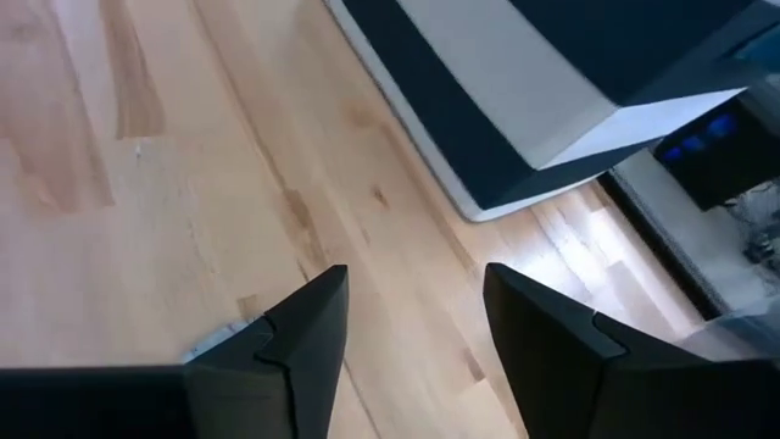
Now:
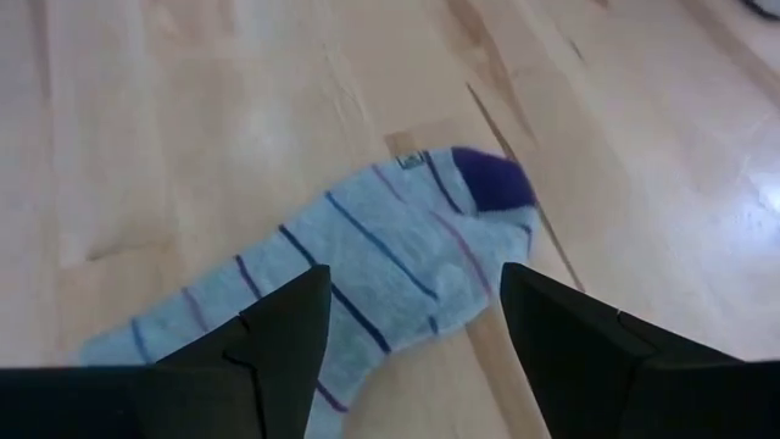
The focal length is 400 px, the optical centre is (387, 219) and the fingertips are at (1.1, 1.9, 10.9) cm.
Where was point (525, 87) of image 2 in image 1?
[334, 260]
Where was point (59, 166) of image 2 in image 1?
out of view
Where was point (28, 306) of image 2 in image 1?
out of view
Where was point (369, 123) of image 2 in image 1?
[225, 290]
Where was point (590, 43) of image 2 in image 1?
[375, 232]
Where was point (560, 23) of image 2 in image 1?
[359, 218]
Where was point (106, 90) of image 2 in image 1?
out of view
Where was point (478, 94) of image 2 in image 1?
[303, 265]
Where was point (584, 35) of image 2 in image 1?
[373, 227]
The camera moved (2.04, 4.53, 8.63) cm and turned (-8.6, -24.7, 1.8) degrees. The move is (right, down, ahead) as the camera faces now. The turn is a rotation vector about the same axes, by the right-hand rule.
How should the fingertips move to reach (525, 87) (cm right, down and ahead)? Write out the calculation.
Same point in image 1: (334, 260)
Lens distortion: small
Without the rotation = (334, 260) rotated by (8.6, 24.7, -1.8) degrees = (511, 198)
Parallax in y = 198 - 87 = 111 px
Pixels from centre = 198 - 219 = -21 px
Depth = (focal length * move down - pixels from centre * move ahead) / parallax = (400 * 4.53 - (-21) * 8.63) / 111 = (1812 - (-181.23)) / 111 = 1993.23 / 111 = 18.0 cm
Right of the camera = (x - centre x) * depth / focal length = (525 - 387) * 18.0 / 400 = 6.2 cm
Down from the camera = (y - centre y) * depth / focal length = (87 - 219) * 18.0 / 400 = -5.9 cm
From the fingertips = (right, down, depth) - fingertips = (6.2, -5.9, 18.0) - (1.1, 1.9, 10.9) = (5.1, -7.8, 7.1) cm
If I closed now, would that point be between the fingertips? no
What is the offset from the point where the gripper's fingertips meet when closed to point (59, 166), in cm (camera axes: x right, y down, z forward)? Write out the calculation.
Same point in image 1: out of view, so can't triangulate
Depth ≈ 16.0 cm
Right of the camera ≈ -13.3 cm
Down from the camera ≈ -2.1 cm
From the fingertips = (right, down, depth) - fingertips = (-13.3, -2.1, 16.0) - (1.1, 1.9, 10.9) = (-14.4, -4.0, 5.1) cm
If I closed now, would that point be between the fingertips? no
